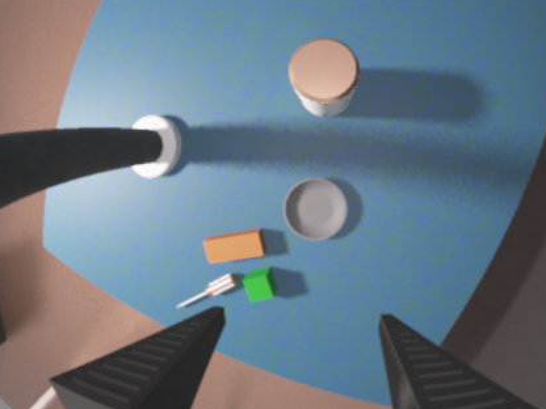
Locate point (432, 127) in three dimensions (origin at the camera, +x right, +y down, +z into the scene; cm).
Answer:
(20.9, -10.6, 34.9)

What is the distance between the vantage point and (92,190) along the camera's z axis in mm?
466

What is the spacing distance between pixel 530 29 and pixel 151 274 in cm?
74.2

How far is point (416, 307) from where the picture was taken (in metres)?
0.398

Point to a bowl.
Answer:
(315, 209)

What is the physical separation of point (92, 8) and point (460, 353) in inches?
83.61

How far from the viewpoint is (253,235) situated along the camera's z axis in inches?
15.63

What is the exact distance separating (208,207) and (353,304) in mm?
258

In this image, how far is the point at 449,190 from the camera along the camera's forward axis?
0.359 metres

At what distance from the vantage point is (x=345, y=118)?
0.370m

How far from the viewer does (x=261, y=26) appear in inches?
14.49

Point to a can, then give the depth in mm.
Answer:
(324, 75), 252 mm

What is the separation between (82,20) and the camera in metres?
1.181

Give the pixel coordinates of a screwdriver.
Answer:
(217, 287)

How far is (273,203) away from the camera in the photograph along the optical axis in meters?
0.409

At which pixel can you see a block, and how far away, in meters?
(260, 283), 0.397 meters

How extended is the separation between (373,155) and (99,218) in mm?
462

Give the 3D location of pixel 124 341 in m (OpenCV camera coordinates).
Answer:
(-0.898, 0.765, 1.471)

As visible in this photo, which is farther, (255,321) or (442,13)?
(255,321)
